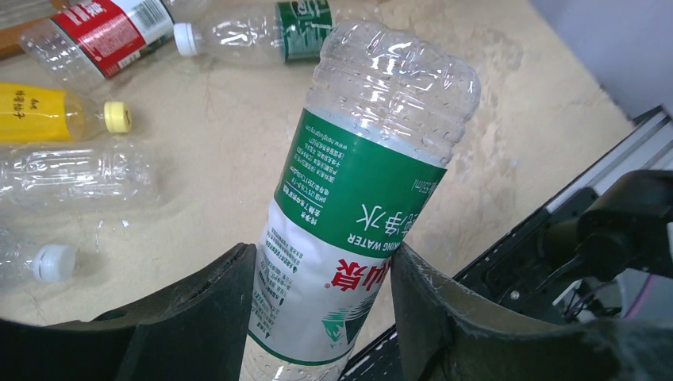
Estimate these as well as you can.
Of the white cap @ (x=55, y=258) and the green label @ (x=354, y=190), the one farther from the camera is the white cap.
